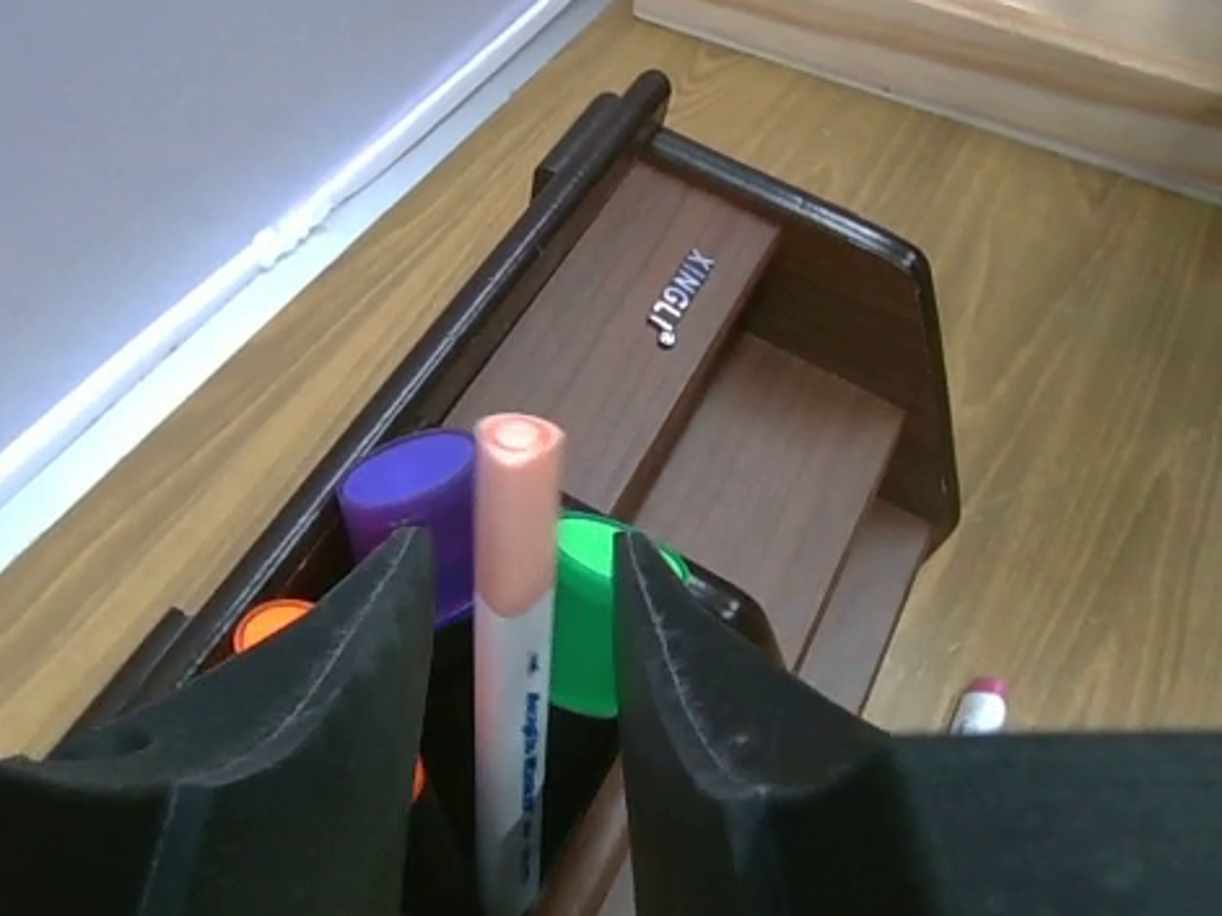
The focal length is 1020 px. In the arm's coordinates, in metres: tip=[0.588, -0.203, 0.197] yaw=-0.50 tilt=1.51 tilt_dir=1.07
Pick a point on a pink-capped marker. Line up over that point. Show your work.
Pink-capped marker: at (520, 447)
Where the gripper would land: (521, 555)
Error right in the picture ≈ 0.000 m
Error up in the picture ≈ 0.002 m
Picture right, in the arm's axes = (cos(yaw), sin(yaw)) = (cos(-0.50), sin(-0.50)) = (0.878, -0.479)
Picture up, in the arm's axes = (-sin(yaw), cos(yaw)) = (0.479, 0.878)
Move = error right × picture right + error up × picture up = 0.000 × (0.878, -0.479) + 0.002 × (0.479, 0.878) = (0.001, 0.002) m
New position = tip + move = (0.588, -0.203) + (0.001, 0.002) = (0.589, -0.201) m
Length of the move = √(0.001² + 0.002²) = 0.002 m
Already lined up (within 0.02 m)? 0.002 < 0.02, so yes
